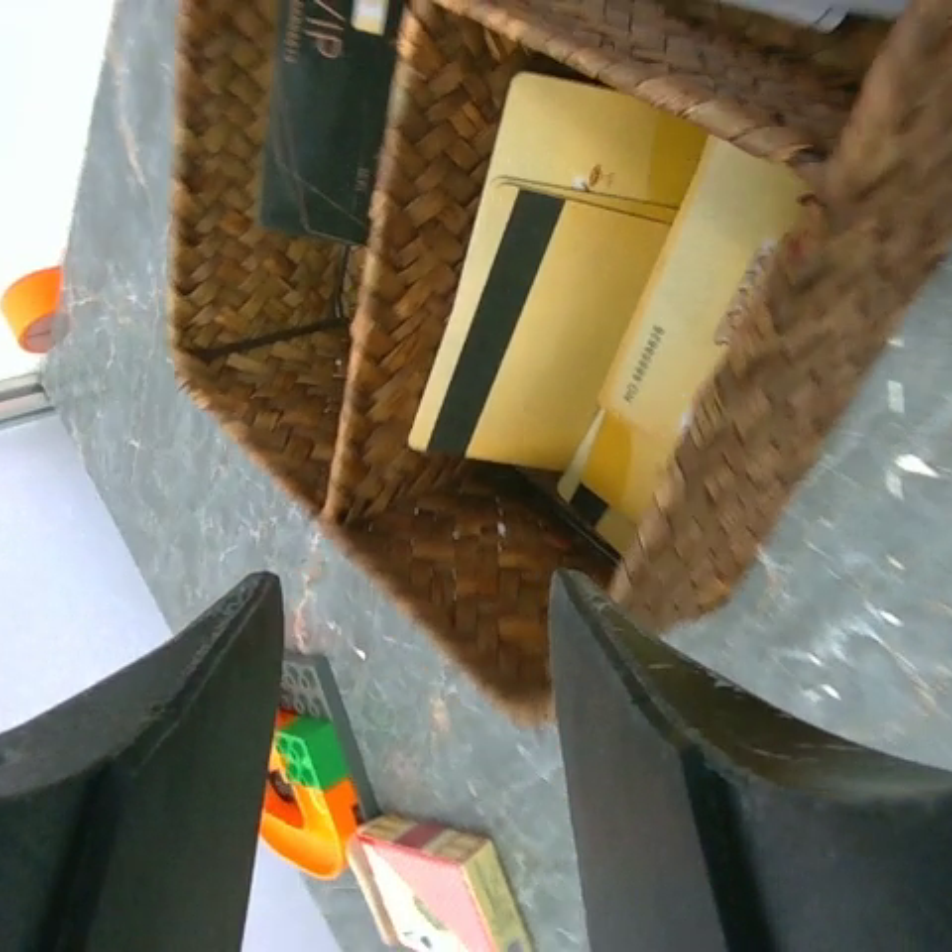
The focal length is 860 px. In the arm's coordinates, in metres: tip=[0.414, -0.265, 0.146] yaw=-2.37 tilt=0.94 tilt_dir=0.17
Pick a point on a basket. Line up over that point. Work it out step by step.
Basket: pixel (887, 108)
Spot straight below the gripper: (775, 421)
Offset right in the picture ≈ 0.045 m
Offset up in the picture ≈ 0.076 m
Picture right, in the arm's axes = (cos(yaw), sin(yaw)) = (cos(-2.37), sin(-2.37)) = (-0.717, -0.697)
Picture up, in the arm's axes = (-sin(yaw), cos(yaw)) = (0.697, -0.717)
Move = offset right × picture right + offset up × picture up = 0.045 × (-0.717, -0.697) + 0.076 × (0.697, -0.717) = (0.021, -0.086) m
Target = tip + move = (0.414, -0.265) + (0.021, -0.086) = (0.435, -0.351) m
Length of the move = √(0.021² + (-0.086)²) = 0.089 m
Already lined up (within 0.02 m)? 0.089 ≥ 0.02, so no
